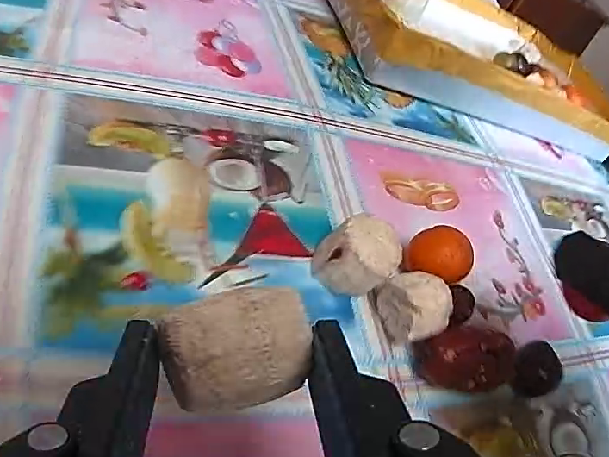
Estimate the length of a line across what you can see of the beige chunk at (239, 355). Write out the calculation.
True span ≈ 2.7 cm
Endpoints: (223, 292), (253, 406)
Apparent span = √((253 − 223)² + (406 − 292)²) = 118 px
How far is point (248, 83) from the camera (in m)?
0.290
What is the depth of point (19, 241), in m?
0.181
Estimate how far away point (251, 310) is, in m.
0.115
